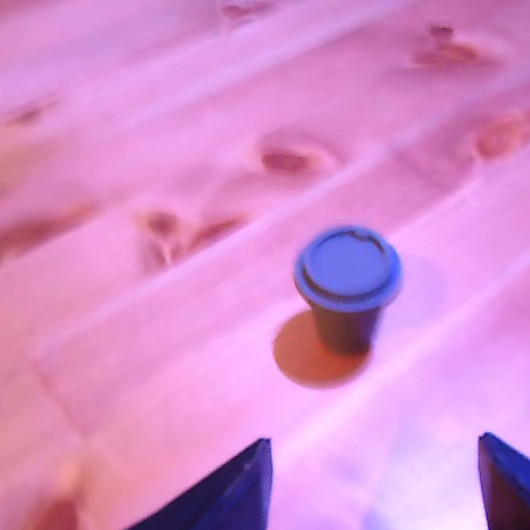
The range from the camera to the cup near column 349, row 267 is 0.197 m.
The cup near column 349, row 267 is roughly 0.033 m across.
